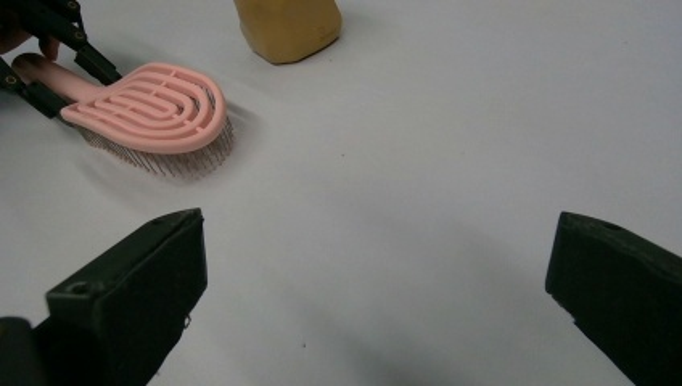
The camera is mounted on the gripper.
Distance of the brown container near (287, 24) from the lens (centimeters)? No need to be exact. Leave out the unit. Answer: 27
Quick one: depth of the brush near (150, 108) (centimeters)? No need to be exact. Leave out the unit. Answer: 23
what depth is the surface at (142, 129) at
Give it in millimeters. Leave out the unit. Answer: 212
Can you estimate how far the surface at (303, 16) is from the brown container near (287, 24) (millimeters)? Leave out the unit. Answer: 14
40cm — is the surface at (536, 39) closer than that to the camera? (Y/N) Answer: Y
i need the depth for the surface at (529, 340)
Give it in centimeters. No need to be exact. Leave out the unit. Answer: 13
